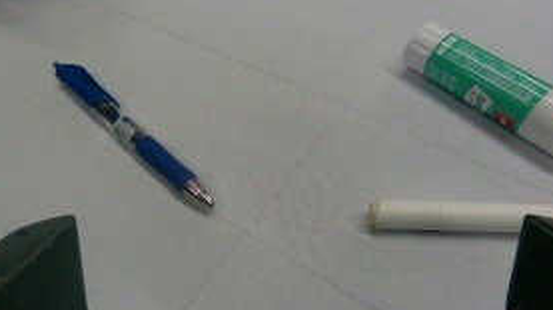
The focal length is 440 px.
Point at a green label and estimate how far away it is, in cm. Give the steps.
Location: (502, 87)
Edge pixels: (431, 54), (531, 108)
Size in pixels = √((531 - 431)² + (108 - 54)²) = 114 px
Actual size ≈ 5.5 cm
Distance from the camera = focal length · actual size / size in pixels = 440 · 5.5 / 114 = 21.2 cm
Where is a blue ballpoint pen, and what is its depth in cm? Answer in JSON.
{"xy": [132, 137], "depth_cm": 22.7}
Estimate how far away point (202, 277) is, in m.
0.193
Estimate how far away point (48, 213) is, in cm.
21.8
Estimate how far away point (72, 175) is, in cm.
22.9
